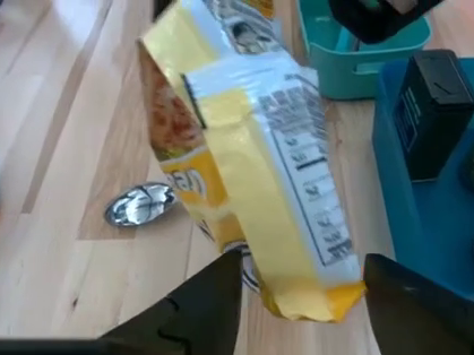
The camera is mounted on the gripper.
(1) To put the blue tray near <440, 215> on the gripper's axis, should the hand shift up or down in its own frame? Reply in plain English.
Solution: To aim directly at the blue tray near <440, 215>, the end effector must shift, in its own frame, down.
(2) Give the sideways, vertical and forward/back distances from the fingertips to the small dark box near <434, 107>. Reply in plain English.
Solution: Relative to the gripper's fingertips, the small dark box is positioned 0.093 metres to the right, 0.032 metres up and 0.145 metres forward.
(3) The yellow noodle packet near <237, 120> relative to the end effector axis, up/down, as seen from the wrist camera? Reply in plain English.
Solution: On the wrist cam picture, the yellow noodle packet is away from where the fingers aim, vertically, by 0.044 metres up.
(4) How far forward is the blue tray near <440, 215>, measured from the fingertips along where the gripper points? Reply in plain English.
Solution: The forward offset of the blue tray near <440, 215> from the gripper's fingertips along the gripper's pointing direction is 0.167 metres.
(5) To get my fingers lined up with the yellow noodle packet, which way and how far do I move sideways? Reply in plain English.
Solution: With respect to the gripper tips, the lateral displacement of the yellow noodle packet is 0.019 metres to the left.
